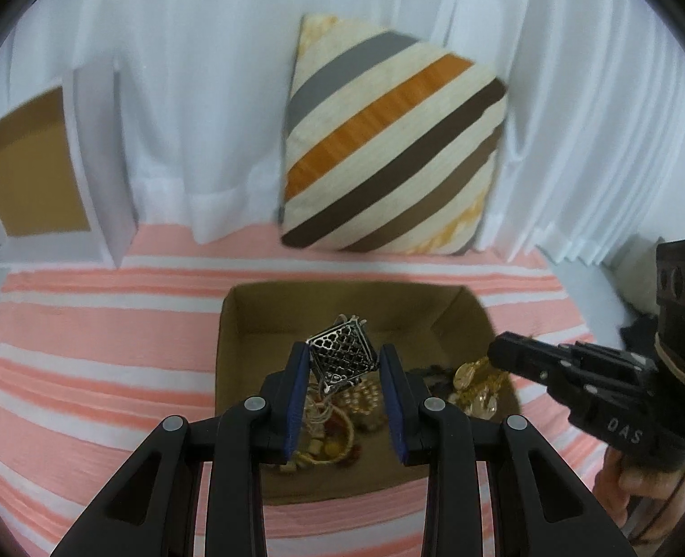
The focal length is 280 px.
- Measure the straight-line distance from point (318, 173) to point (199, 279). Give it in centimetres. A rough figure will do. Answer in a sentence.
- Between point (318, 173) and point (199, 279), the distance is 23 cm.
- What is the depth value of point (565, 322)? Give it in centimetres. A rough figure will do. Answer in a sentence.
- The depth of point (565, 322) is 48 cm.
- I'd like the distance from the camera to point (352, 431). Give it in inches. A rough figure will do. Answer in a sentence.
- Point (352, 431) sits 10 in from the camera.
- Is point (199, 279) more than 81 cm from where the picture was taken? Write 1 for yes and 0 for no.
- 0
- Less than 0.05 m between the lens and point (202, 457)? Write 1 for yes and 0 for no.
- 0
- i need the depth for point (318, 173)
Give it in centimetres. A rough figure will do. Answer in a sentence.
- The range from the camera to point (318, 173) is 37 cm.
